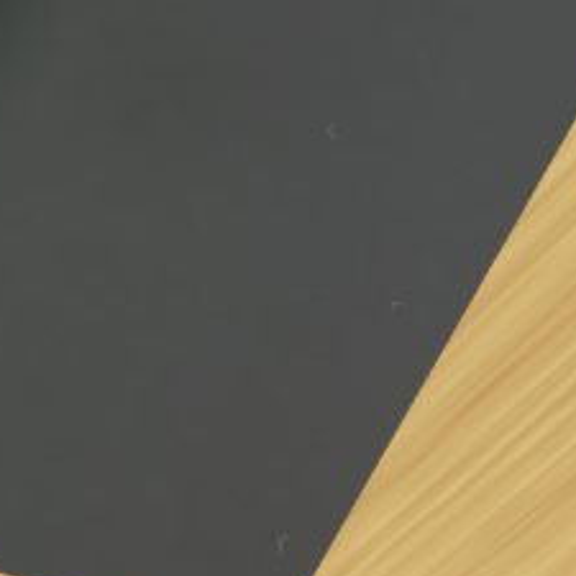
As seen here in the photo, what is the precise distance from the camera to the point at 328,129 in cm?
20.2

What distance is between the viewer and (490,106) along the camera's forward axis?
0.202m

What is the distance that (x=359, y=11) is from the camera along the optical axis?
19.0 cm

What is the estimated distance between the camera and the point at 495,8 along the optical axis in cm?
19.2

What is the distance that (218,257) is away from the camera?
21.4 cm

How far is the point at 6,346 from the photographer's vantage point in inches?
8.70

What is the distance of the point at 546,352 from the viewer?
23.2cm

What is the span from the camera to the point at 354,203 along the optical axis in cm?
21.0
